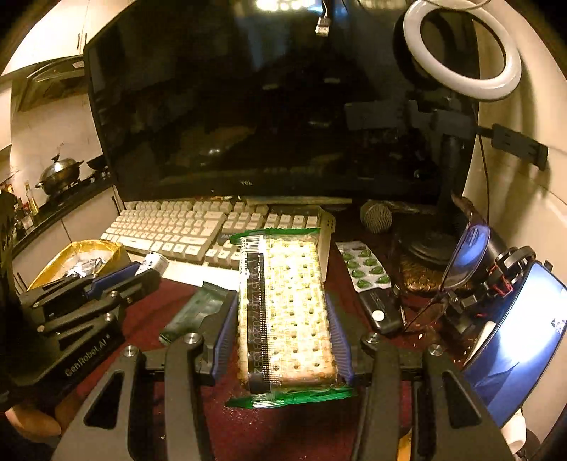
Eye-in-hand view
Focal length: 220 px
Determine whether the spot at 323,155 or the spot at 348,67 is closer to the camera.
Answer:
the spot at 348,67
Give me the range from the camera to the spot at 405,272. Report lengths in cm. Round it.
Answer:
23 centimeters
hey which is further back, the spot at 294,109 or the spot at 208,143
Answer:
the spot at 208,143
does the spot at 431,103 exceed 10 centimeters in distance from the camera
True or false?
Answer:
true
